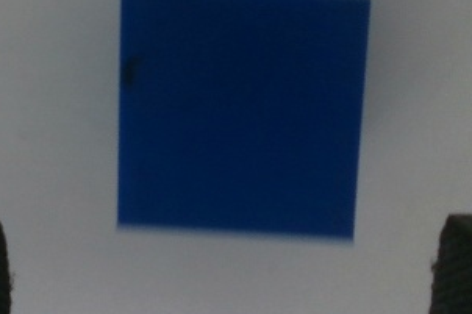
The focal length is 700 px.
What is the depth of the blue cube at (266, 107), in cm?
14.2
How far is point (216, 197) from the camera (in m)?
0.15
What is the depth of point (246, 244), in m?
0.20
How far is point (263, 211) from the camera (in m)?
0.15
